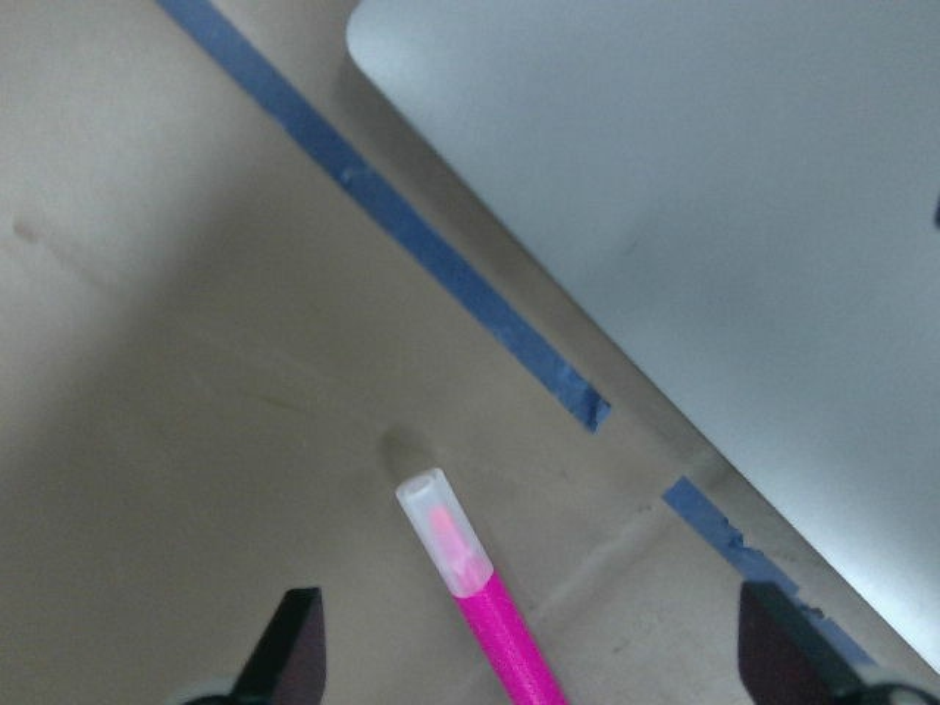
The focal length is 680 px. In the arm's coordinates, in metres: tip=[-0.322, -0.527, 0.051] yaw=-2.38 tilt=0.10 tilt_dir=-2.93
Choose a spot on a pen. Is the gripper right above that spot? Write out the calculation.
Pen: pixel (479, 594)
Spot straight below the gripper: (499, 511)
Error right in the image ≈ -0.007 m
Error up in the image ≈ -0.021 m
Image right, in the arm's axes = (cos(yaw), sin(yaw)) = (cos(-2.38), sin(-2.38)) = (-0.724, -0.690)
Image up, in the arm's axes = (-sin(yaw), cos(yaw)) = (0.690, -0.724)
Move = error right × image right + error up × image up = -0.007 × (-0.724, -0.690) + (-0.021) × (0.690, -0.724) = (-0.009, 0.020) m
New position = tip + move = (-0.322, -0.527) + (-0.009, 0.020) = (-0.331, -0.507) m
Length of the move = √((-0.009)² + 0.020²) = 0.022 m
Lined up (within 0.02 m)? 0.022 ≥ 0.02, so no
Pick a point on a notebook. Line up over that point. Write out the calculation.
Notebook: pixel (736, 222)
Spot straight below the gripper: (499, 511)
Error right in the image ≈ 0.067 m
Error up in the image ≈ 0.087 m
Image right, in the arm's axes = (cos(yaw), sin(yaw)) = (cos(-2.38), sin(-2.38)) = (-0.724, -0.690)
Image up, in the arm's axes = (-sin(yaw), cos(yaw)) = (0.690, -0.724)
Move = error right × image right + error up × image up = 0.067 × (-0.724, -0.690) + 0.087 × (0.690, -0.724) = (0.012, -0.109) m
New position = tip + move = (-0.322, -0.527) + (0.012, -0.109) = (-0.310, -0.636) m
Length of the move = √(0.012² + (-0.109)²) = 0.110 m
Lined up to begin with (within 0.02 m)? 0.110 ≥ 0.02, so no
